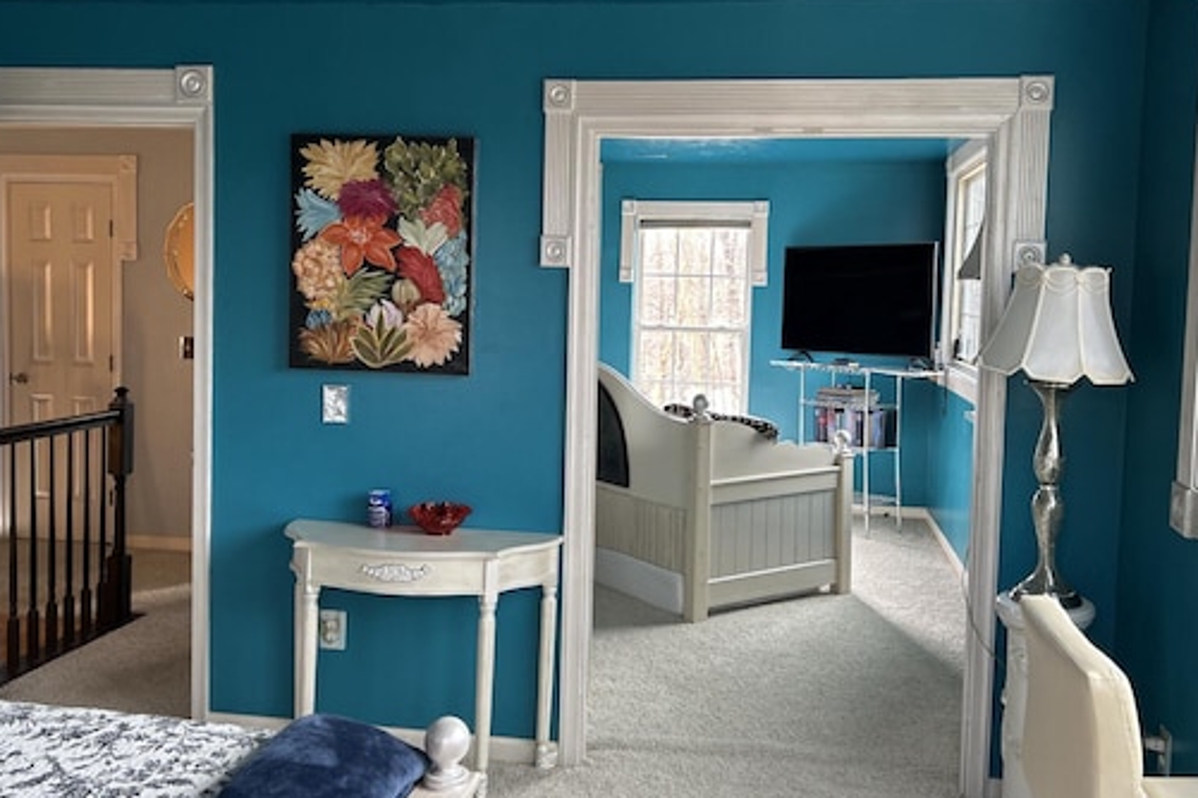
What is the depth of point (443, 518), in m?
3.111
